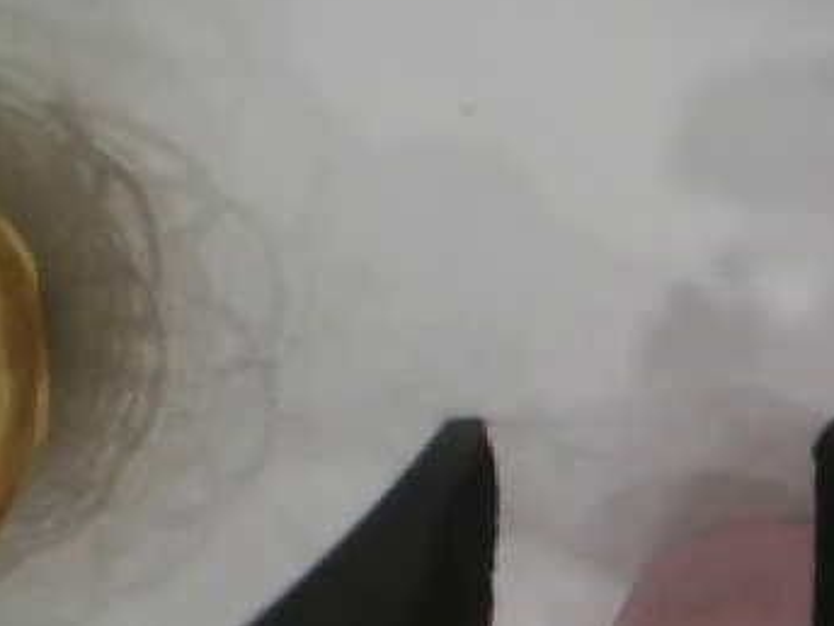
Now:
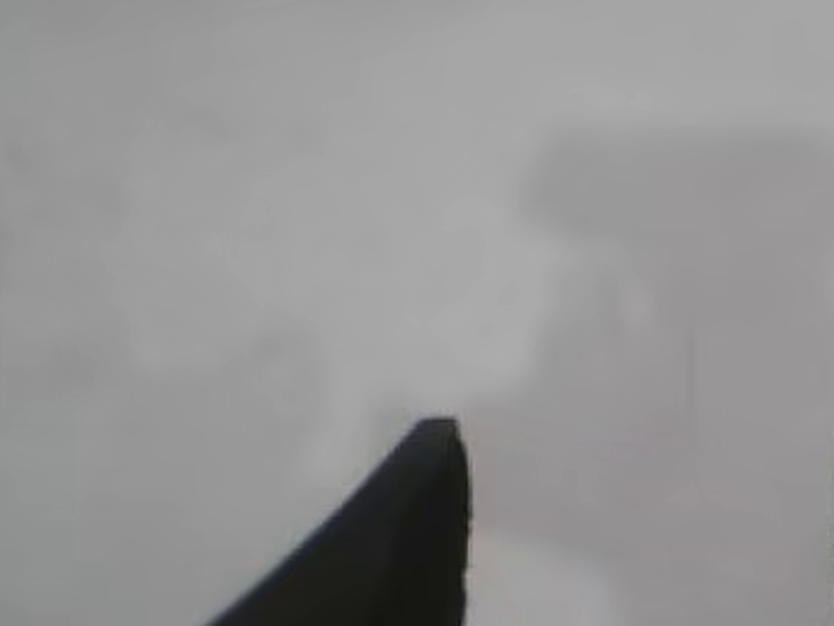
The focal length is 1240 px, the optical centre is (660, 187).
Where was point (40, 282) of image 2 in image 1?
hidden
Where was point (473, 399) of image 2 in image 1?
out of view
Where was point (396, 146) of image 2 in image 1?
out of view
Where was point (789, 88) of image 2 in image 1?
out of view
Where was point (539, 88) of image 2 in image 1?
out of view
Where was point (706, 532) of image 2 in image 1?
out of view
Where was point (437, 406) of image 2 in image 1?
out of view
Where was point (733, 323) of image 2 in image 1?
out of view
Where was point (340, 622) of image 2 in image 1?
on the gripper
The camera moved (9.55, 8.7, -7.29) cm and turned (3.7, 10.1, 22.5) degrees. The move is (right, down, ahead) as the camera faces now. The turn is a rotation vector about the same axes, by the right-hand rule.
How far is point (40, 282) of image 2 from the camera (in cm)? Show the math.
Match in image 1: hidden, so can't triangulate
Estimated depth ≈ 32.0 cm
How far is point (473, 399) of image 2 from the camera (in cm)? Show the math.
Match in image 1: out of view, so can't triangulate
Estimated depth ≈ 31.0 cm
